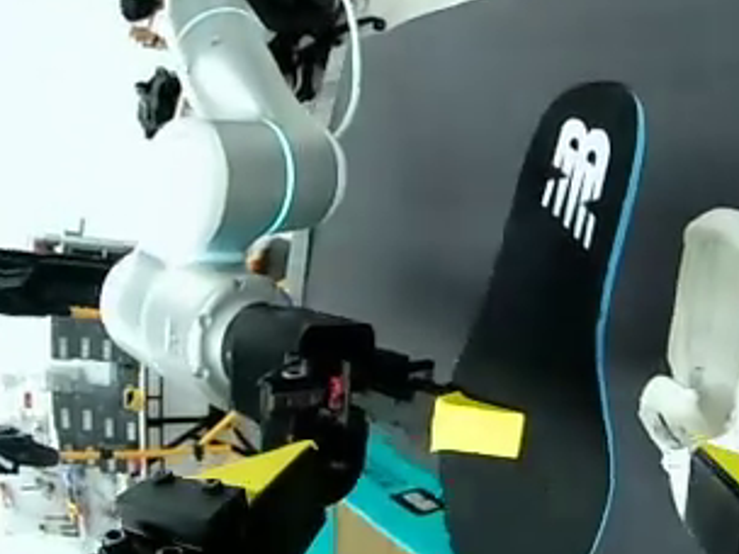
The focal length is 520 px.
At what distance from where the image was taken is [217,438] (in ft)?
9.388

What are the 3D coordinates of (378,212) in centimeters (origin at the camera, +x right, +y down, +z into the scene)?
(1.2, -10.2, 81.6)

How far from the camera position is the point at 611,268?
191mm

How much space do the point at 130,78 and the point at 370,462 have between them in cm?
282.6

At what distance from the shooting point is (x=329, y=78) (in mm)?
1019

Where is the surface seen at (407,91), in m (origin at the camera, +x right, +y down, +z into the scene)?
(0.051, -0.299, 0.793)

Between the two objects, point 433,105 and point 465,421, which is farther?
point 433,105

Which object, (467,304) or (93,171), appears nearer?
(467,304)

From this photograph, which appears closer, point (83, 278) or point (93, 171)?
point (83, 278)

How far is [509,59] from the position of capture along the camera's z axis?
2.036ft

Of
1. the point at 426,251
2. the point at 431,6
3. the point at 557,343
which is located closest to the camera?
the point at 557,343

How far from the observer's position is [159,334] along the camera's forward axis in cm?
35.4

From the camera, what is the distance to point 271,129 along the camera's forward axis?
0.406 metres

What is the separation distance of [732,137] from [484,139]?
1.070 feet

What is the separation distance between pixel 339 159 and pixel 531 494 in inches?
13.10

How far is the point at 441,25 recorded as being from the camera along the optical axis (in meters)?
0.745

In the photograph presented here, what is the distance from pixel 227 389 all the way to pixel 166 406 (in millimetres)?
3240

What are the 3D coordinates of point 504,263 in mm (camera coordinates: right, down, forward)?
(62, -6, 232)

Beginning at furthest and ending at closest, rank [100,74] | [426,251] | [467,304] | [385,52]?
[100,74] → [385,52] → [426,251] → [467,304]

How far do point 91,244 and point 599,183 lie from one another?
2.739m

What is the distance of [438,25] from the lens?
749 mm

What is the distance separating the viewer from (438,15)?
2.468ft

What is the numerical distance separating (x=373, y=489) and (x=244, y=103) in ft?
1.498
